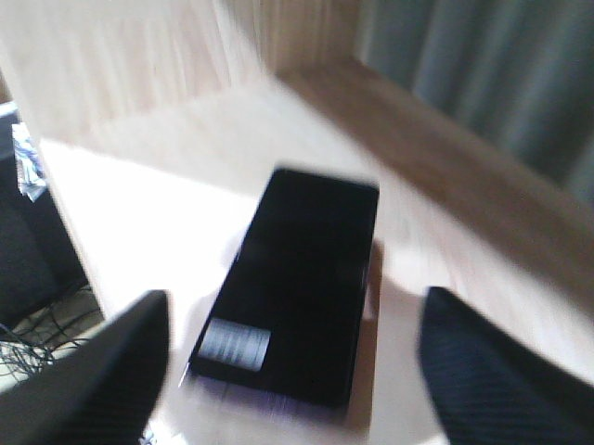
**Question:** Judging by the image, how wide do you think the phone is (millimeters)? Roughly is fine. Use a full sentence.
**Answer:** The phone has a width of 76 mm.

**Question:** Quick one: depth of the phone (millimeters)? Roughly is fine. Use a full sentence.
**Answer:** The depth of the phone is 254 mm.

